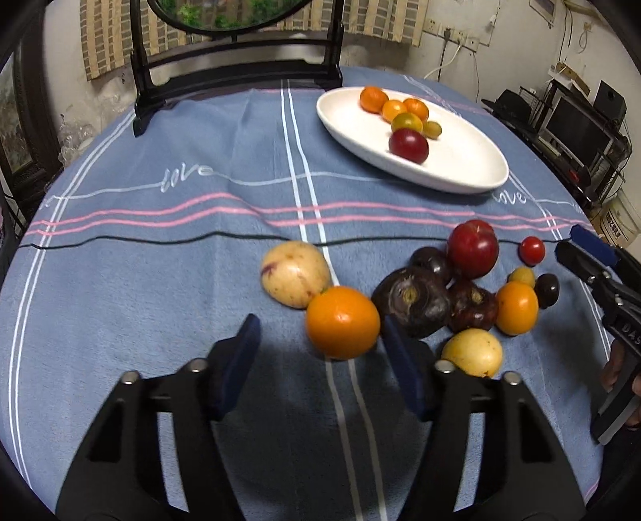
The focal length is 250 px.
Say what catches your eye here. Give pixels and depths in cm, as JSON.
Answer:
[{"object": "blue striped tablecloth", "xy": [160, 261], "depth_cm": 15.3}, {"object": "pale speckled oval fruit", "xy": [295, 273], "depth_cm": 13.0}, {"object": "round orange citrus fruit", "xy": [343, 322], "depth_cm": 11.0}]

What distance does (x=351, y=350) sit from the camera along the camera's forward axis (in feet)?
0.367

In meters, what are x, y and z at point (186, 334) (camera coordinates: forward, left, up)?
(0.127, 0.080, -0.048)

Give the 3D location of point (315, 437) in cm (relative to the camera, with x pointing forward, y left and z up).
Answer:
(10.0, 0.2, -9.4)

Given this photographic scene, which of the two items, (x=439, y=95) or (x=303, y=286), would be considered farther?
(x=439, y=95)

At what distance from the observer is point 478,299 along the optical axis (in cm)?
13.5

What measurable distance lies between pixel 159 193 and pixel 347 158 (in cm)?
19.1

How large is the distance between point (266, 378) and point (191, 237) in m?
0.114

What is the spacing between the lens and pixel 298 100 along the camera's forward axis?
1.116 ft

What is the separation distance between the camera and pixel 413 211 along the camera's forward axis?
204 millimetres

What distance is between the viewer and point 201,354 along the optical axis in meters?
0.121

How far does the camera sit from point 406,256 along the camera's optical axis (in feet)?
0.569

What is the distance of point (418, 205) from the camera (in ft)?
0.685

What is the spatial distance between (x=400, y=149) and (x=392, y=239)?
9.7cm

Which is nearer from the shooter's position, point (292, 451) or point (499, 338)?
point (292, 451)

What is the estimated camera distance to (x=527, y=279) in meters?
0.147

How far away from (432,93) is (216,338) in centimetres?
58.0

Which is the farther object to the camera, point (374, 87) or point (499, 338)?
point (374, 87)
